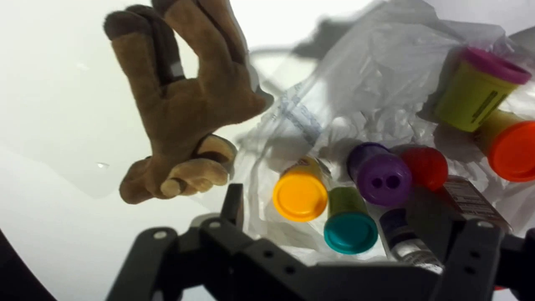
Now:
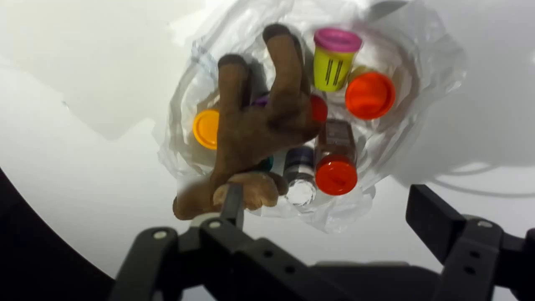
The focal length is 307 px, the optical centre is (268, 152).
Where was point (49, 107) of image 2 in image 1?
[72, 169]
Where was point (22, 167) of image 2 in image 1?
[32, 239]
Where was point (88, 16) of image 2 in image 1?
hidden
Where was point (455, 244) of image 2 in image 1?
on the gripper
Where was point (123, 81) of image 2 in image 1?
hidden
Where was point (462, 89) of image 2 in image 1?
out of view
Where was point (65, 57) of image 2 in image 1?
[97, 110]
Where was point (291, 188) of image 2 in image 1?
hidden
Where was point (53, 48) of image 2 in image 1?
[83, 100]
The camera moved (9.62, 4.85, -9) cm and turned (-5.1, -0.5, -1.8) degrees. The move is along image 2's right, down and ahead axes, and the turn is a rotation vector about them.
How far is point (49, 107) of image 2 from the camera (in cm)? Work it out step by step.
In image 1: (72, 169)
Lens distortion: small
Corrected for the turn = (72, 169) rotated by (5.1, 0.5, 1.8) degrees = (76, 136)
Parallax in y = 136 - 107 = 29 px
Pixels from centre = 136 - 152 = -16 px
Depth = (focal length · move down - pixels from centre · move ahead) / parallax = (307 · 4.85 - (-16) · (-9)) / 29 = (1488.95 - 144) / 29 = 1344.95 / 29 = 46.4 cm
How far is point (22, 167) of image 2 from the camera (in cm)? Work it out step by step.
In image 1: (32, 239)
Lens distortion: small
Corrected for the turn = (32, 239) rotated by (5.1, 0.5, 1.8) degrees = (39, 203)
Parallax in y = 203 - 167 = 36 px
Pixels from centre = 203 - 152 = 51 px
Depth = (focal length · move down - pixels from centre · move ahead) / parallax = (307 · 4.85 - 51 · (-9)) / 36 = (1488.95 - (-459)) / 36 = 1947.95 / 36 = 54.1 cm
